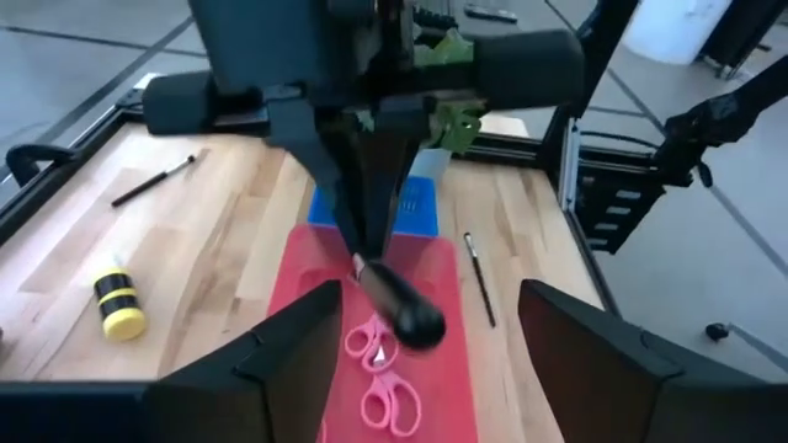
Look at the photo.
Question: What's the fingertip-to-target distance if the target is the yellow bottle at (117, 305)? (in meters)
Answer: 0.397 m

